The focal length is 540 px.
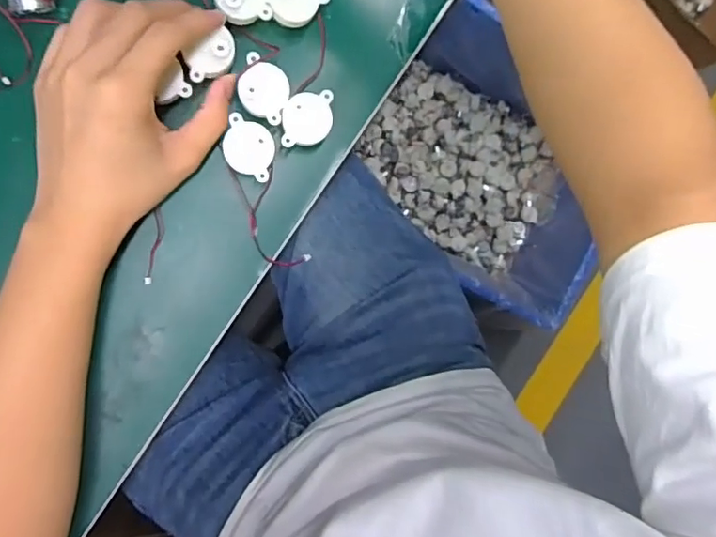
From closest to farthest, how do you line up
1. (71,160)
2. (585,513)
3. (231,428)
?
(585,513)
(71,160)
(231,428)

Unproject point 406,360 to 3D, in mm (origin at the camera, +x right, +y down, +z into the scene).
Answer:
(49, 95, 556)

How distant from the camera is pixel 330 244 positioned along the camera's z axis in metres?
0.575

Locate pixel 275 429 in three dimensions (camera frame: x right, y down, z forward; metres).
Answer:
(-0.081, 0.159, 0.535)

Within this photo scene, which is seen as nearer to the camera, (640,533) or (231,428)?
(640,533)

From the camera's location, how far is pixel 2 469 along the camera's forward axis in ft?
0.981

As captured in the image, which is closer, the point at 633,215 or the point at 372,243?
the point at 633,215

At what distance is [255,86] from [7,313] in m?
0.196

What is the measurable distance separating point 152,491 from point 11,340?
33.1 centimetres

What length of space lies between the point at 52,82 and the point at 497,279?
0.939 m

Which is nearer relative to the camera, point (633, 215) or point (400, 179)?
point (633, 215)

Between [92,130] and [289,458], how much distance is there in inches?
13.64

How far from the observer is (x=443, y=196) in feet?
3.530

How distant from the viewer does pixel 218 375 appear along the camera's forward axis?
0.584 m

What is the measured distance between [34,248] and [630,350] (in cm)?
33.1

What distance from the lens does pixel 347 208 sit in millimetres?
580

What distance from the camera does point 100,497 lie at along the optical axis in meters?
0.364

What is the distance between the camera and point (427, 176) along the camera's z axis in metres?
1.076

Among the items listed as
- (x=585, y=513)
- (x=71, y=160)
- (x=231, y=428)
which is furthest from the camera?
(x=231, y=428)

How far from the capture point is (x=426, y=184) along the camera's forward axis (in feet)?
3.531

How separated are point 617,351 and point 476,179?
81.9 cm

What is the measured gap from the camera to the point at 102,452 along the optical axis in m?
0.364

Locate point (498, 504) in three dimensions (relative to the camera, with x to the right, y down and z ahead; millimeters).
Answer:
(78, 132, 303)
